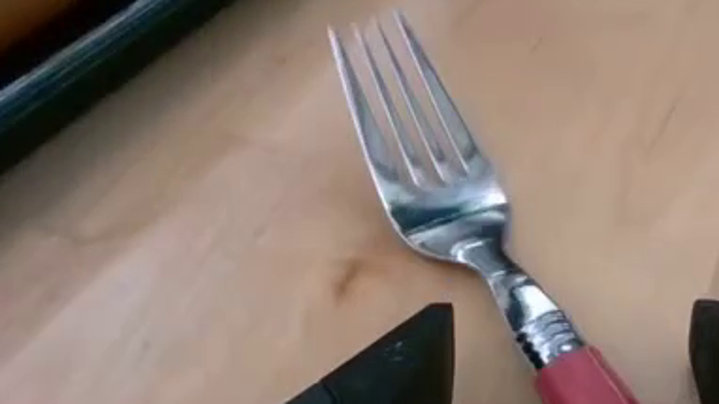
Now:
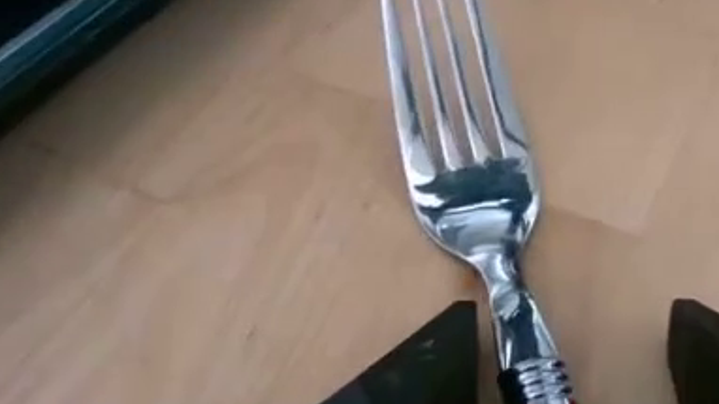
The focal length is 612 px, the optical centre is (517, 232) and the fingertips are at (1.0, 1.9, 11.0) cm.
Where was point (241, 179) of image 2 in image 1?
[157, 218]
